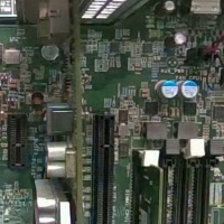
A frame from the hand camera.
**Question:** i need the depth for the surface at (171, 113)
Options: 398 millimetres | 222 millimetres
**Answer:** 222 millimetres

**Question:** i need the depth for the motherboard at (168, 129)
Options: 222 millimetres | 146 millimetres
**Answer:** 222 millimetres

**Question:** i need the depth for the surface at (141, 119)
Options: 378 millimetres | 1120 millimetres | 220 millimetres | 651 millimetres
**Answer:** 220 millimetres

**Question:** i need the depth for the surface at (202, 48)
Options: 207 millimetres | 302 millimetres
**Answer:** 207 millimetres

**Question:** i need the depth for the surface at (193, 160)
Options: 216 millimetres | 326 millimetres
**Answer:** 216 millimetres

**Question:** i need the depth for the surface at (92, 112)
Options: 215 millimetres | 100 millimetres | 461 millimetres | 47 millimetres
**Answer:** 215 millimetres

